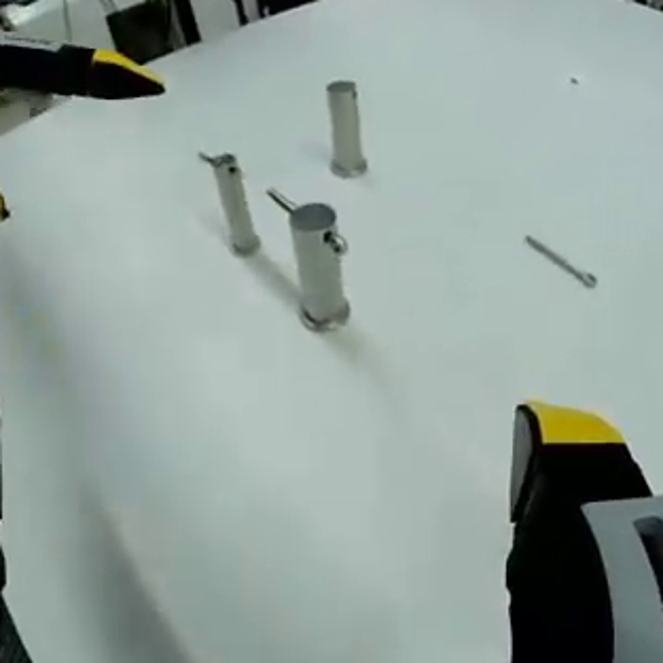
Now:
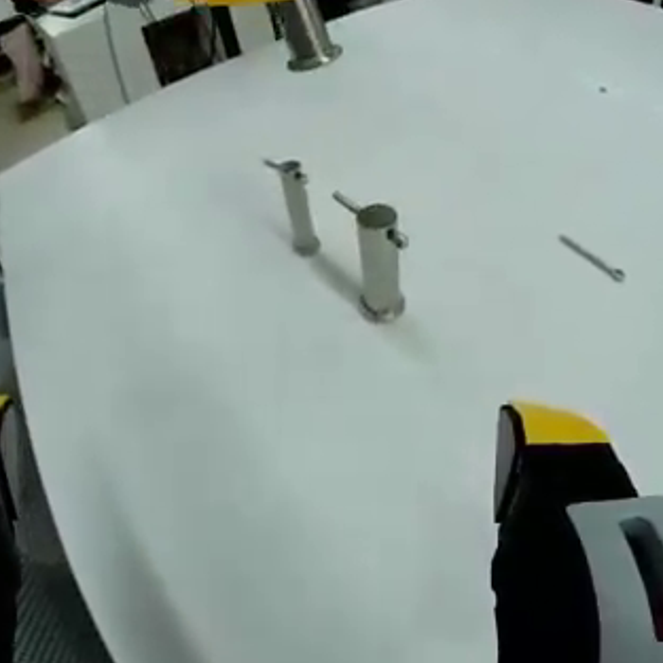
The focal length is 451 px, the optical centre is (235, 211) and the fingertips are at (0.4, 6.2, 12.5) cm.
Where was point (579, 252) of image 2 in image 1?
[546, 254]
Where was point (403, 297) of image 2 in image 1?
[347, 305]
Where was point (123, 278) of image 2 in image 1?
[55, 280]
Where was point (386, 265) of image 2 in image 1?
[325, 271]
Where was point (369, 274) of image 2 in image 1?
[307, 280]
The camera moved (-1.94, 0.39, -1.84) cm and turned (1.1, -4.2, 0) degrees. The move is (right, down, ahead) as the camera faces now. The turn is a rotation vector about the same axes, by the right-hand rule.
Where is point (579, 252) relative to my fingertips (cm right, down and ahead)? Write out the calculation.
In image 1: (546, 254)
Lens distortion: too large to triangulate
Depth ≈ 21.7 cm
Right of the camera ≈ 21.1 cm
Down from the camera ≈ 2.5 cm
From the fingertips = (right, down, depth) − fingertips = (21.1, 2.5, 21.7) − (0.4, 6.2, 12.5) = (20.7, -3.7, 9.2) cm
Would the fingertips close on that exact spot? no
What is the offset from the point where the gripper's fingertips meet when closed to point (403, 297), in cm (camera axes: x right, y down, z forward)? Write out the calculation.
In image 1: (347, 305)
Lens distortion: too large to triangulate
Depth ≈ 23.3 cm
Right of the camera ≈ 9.3 cm
Down from the camera ≈ 4.8 cm
From the fingertips = (right, down, depth) − fingertips = (9.3, 4.8, 23.3) − (0.4, 6.2, 12.5) = (8.9, -1.4, 10.8) cm
Would the fingertips close on that exact spot? no
